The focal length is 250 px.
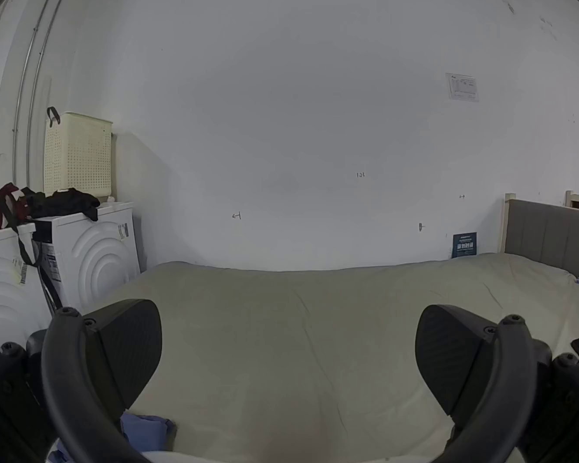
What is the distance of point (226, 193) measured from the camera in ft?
4.122

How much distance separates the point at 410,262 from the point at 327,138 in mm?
810

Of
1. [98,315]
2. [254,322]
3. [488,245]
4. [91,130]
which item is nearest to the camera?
[98,315]

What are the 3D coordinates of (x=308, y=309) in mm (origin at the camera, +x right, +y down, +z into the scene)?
(66, 274, 846)

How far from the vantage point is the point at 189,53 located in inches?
42.99

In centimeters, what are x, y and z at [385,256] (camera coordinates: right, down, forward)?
(51.3, 14.6, 126.4)

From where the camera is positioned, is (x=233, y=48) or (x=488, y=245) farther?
(x=488, y=245)

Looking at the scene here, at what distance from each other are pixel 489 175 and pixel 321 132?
1.049 meters

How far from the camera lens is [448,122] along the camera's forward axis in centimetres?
108.4

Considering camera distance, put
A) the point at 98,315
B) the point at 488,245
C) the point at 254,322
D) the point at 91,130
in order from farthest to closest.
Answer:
1. the point at 488,245
2. the point at 91,130
3. the point at 254,322
4. the point at 98,315

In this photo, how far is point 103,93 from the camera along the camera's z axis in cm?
117.1

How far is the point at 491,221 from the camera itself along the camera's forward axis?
117.8cm

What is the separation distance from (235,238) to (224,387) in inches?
34.94

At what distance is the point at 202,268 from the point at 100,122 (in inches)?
40.31

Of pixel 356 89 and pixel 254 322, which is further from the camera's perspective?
pixel 356 89

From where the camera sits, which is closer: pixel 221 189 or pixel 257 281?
pixel 257 281

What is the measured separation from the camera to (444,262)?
114.6 cm

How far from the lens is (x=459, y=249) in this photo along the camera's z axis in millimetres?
1224

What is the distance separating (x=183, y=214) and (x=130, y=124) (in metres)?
0.663

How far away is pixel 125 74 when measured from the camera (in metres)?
1.135

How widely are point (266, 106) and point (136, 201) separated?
952mm

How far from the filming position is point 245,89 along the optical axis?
3.705ft

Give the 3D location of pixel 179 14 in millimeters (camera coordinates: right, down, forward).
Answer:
(-711, -1324, 1026)
